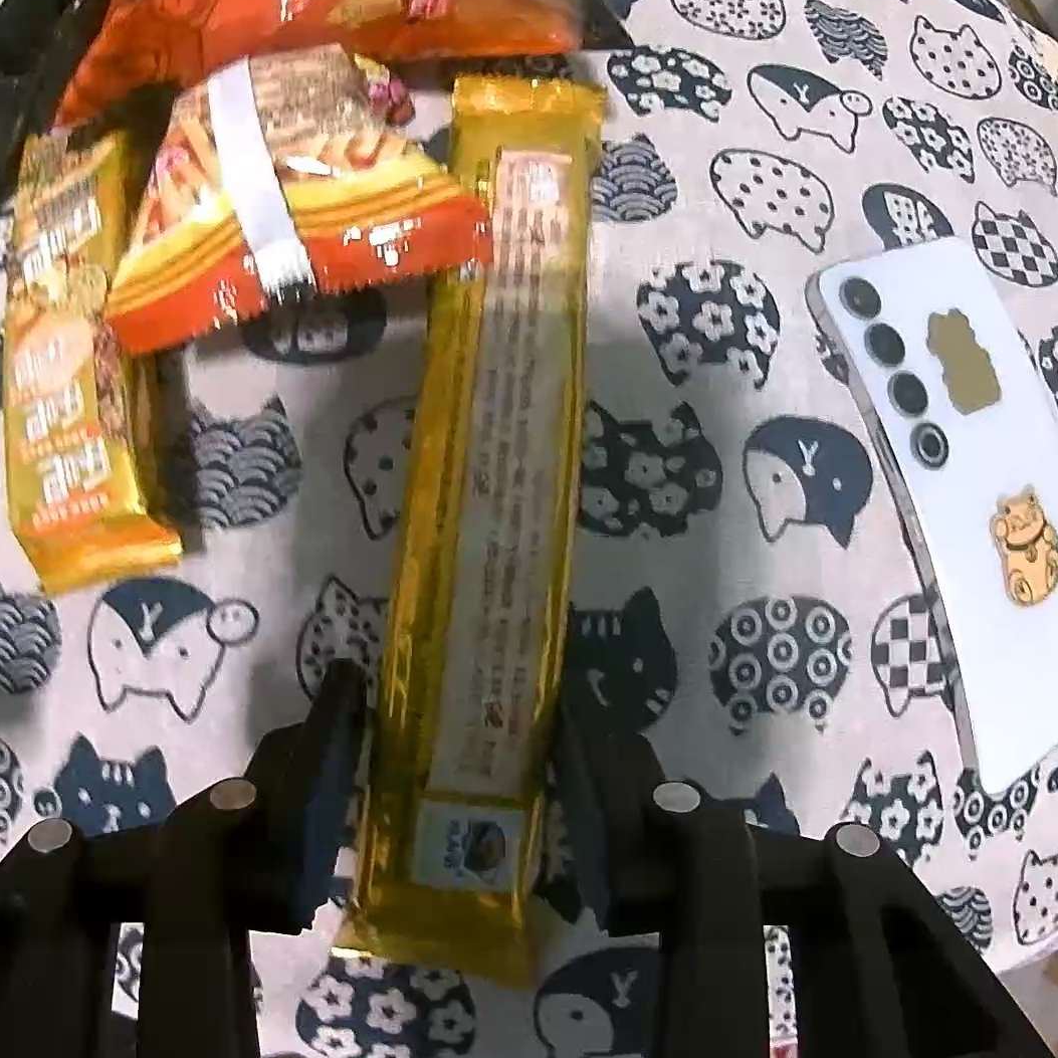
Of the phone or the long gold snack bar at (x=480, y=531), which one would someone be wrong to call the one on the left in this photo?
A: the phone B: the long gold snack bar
A
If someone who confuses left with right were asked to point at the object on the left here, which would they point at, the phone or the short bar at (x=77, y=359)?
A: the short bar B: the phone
B
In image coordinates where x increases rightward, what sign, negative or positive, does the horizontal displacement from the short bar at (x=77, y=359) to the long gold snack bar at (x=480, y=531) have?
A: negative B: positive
B
